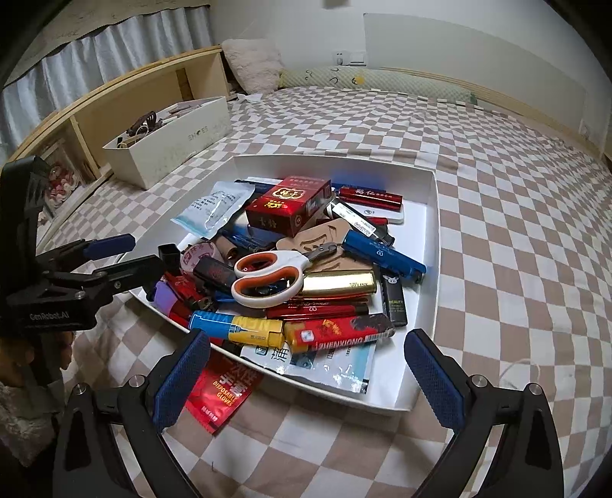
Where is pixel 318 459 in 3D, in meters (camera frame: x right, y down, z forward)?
(0.007, 0.132, 0.119)

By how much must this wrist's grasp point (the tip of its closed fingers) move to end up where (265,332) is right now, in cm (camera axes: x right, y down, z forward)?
(-3.1, 1.1, 2.6)

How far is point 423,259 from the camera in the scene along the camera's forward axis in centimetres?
22.1

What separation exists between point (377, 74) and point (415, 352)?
110.8cm

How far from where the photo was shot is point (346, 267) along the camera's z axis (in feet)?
0.661

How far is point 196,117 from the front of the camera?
1.463 ft

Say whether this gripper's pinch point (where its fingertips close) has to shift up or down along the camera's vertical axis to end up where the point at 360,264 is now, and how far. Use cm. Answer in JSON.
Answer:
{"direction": "up", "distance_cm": 3.5}

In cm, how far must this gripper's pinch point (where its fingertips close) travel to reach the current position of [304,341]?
2.1

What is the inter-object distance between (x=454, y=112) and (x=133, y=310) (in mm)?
963

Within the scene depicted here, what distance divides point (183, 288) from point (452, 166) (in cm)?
43.5

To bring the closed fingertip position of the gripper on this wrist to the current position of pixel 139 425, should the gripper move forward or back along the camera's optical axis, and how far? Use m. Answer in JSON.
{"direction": "back", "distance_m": 0.086}

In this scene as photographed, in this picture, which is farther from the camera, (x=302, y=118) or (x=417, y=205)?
(x=302, y=118)

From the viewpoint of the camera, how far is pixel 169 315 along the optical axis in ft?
0.608

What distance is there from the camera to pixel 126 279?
4.47 inches

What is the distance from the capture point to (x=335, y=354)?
5.88 inches

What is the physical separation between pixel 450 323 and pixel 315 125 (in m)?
0.532

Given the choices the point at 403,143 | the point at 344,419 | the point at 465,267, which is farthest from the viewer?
the point at 403,143

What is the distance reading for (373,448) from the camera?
12.0 centimetres

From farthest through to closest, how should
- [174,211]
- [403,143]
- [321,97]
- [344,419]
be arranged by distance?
1. [321,97]
2. [403,143]
3. [174,211]
4. [344,419]

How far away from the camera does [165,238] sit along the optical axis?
0.272 metres

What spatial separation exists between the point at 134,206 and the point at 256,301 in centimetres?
41.4

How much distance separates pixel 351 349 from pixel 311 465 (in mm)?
89

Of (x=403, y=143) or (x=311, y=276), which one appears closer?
(x=311, y=276)

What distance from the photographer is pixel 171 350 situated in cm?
18.6

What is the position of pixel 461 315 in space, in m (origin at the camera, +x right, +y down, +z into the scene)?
(0.136, 0.046, 0.174)

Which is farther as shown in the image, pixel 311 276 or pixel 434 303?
pixel 311 276

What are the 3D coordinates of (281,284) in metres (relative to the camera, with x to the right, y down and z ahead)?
(-0.021, 0.016, 0.178)
